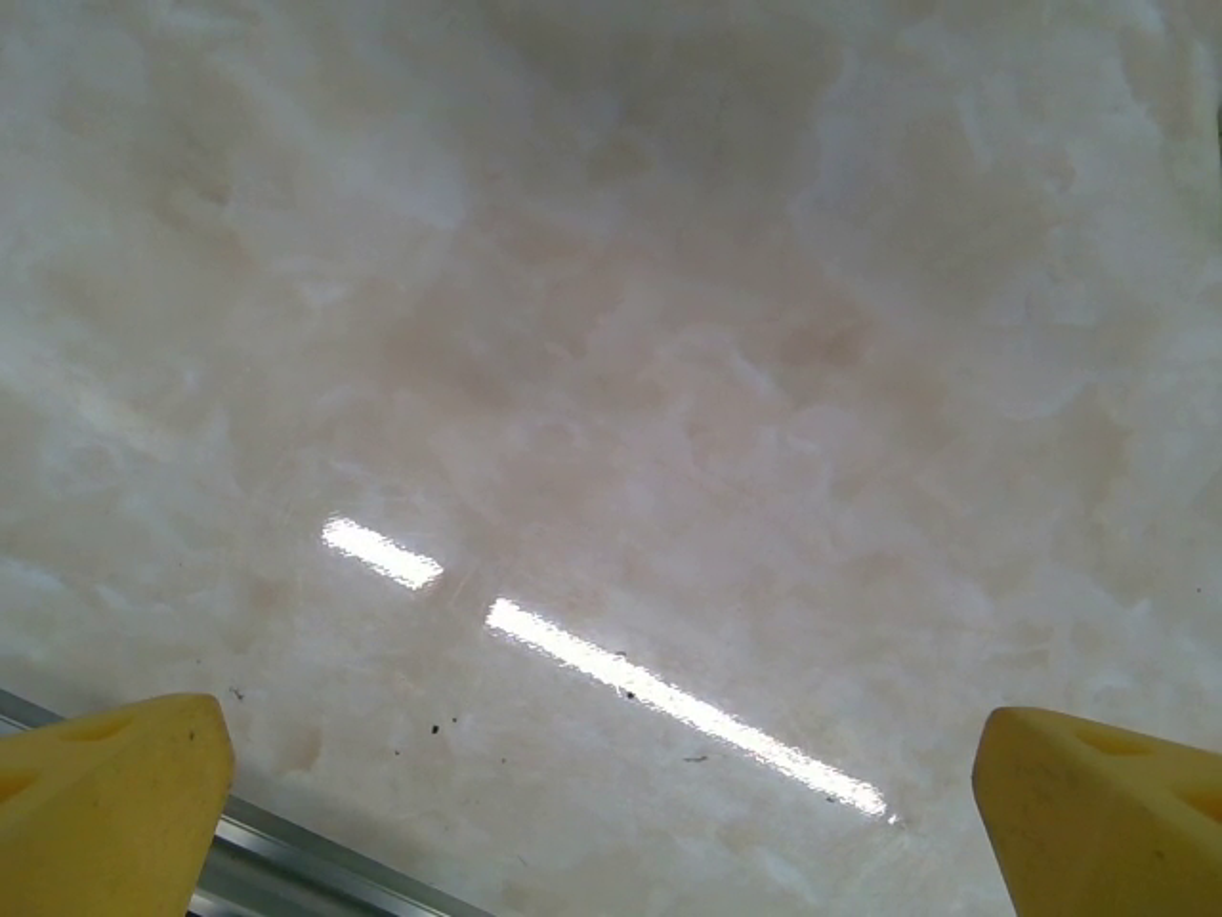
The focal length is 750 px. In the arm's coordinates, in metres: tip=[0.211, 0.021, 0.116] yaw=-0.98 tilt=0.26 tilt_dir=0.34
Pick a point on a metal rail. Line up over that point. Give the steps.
Metal rail: pixel (287, 870)
Where the gripper would land: (577, 511)
Gap right in the picture ≈ -0.087 m
Gap up in the picture ≈ -0.112 m
Picture right, in the arm's axes = (cos(yaw), sin(yaw)) = (cos(-0.98), sin(-0.98)) = (0.557, -0.830)
Picture up, in the arm's axes = (-sin(yaw), cos(yaw)) = (0.830, 0.557)
Move = gap right × picture right + gap up × picture up = -0.087 × (0.557, -0.830) + (-0.112) × (0.830, 0.557) = (-0.141, 0.010) m
Target = tip + move = (0.211, 0.021) + (-0.141, 0.010) = (0.070, 0.031) m
Length of the move = √((-0.141)² + 0.010²) = 0.141 m
Already lined up (within 0.02 m)? 0.141 ≥ 0.02, so no
